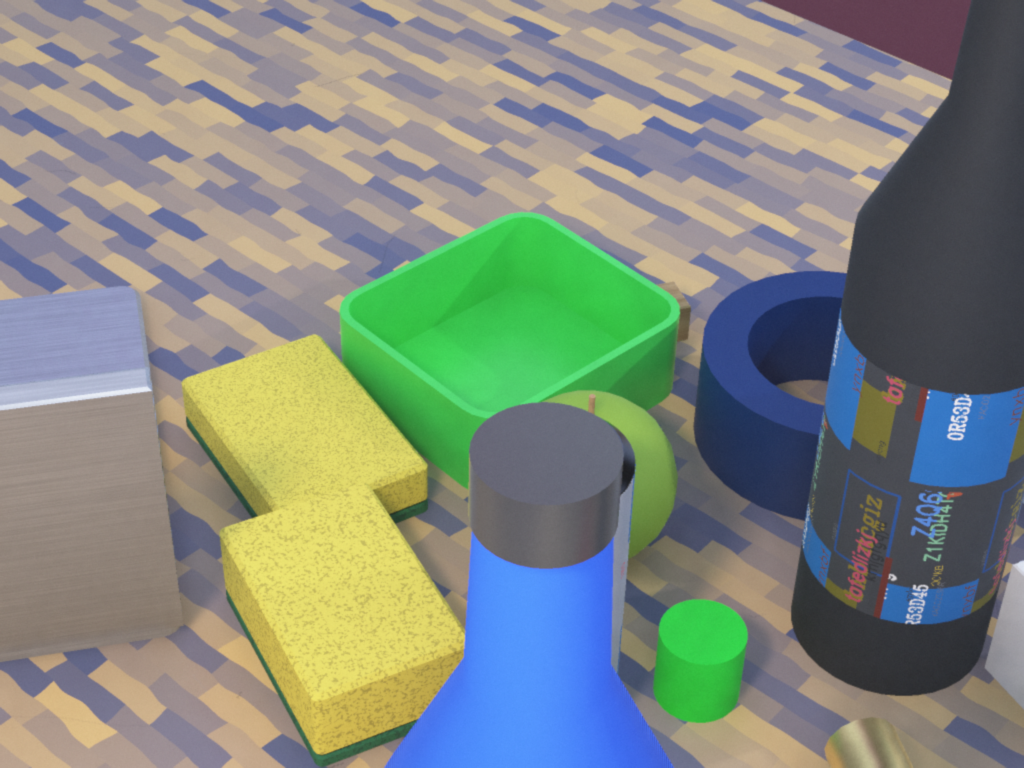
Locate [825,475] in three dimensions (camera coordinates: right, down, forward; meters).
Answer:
(0.114, 0.033, 0.676)

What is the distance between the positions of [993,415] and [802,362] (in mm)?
229

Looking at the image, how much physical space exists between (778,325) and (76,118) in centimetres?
41.9

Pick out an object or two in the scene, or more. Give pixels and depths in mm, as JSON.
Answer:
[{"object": "tray", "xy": [504, 333], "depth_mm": 872}, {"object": "cylinder", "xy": [699, 660], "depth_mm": 679}]

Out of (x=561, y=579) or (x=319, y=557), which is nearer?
(x=561, y=579)

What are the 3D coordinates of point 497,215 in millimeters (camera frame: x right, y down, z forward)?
(-7, -86, 952)

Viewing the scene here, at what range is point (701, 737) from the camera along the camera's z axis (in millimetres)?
693

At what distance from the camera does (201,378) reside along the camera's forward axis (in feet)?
2.64

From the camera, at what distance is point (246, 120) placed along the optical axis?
101.7 cm

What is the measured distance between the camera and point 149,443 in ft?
1.89

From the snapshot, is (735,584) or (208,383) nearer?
(735,584)

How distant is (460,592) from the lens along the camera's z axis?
0.75 meters

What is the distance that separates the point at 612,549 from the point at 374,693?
1.016ft

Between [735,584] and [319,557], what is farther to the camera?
[735,584]

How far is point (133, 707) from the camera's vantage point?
69.8 centimetres

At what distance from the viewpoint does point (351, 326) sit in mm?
809

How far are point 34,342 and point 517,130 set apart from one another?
0.990 feet

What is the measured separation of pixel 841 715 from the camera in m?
0.70
